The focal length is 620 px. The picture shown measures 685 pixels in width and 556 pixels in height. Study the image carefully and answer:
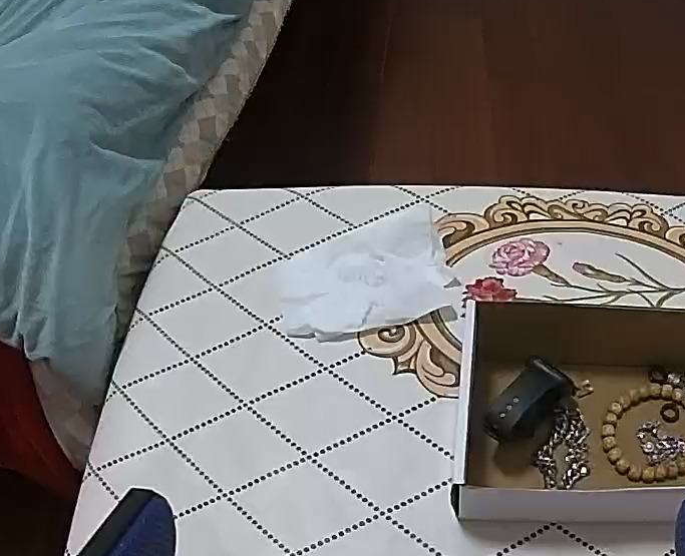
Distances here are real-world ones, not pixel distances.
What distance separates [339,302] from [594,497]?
0.236 m

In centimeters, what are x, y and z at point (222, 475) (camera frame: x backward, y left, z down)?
(-39.2, 8.3, 13.0)

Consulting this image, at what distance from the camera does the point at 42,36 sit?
0.519 meters

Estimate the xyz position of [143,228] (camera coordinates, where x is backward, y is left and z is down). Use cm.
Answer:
(-56.2, 18.9, -4.7)

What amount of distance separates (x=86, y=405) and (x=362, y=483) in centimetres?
24.8

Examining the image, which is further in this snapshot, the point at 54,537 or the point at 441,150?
the point at 441,150

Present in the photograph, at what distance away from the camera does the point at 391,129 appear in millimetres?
1274

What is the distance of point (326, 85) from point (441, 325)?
1.094m

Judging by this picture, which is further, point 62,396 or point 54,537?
point 54,537

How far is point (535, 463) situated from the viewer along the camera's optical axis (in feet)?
1.177

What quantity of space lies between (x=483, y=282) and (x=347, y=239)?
113mm

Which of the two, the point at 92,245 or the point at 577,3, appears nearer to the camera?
the point at 92,245

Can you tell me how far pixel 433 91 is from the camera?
1346mm

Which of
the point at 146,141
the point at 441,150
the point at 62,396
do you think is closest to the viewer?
the point at 62,396

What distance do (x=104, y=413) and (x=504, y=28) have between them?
1431mm

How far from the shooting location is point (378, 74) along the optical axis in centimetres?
141.2

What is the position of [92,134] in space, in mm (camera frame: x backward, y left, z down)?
(-473, 209, -119)

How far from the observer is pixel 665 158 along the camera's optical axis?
112.8 centimetres

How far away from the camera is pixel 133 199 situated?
50.9 centimetres

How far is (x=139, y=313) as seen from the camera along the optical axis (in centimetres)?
48.9

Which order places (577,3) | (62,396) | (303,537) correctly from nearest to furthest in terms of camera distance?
(303,537), (62,396), (577,3)

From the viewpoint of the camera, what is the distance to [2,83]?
0.462 m

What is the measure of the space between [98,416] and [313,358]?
20.0 centimetres
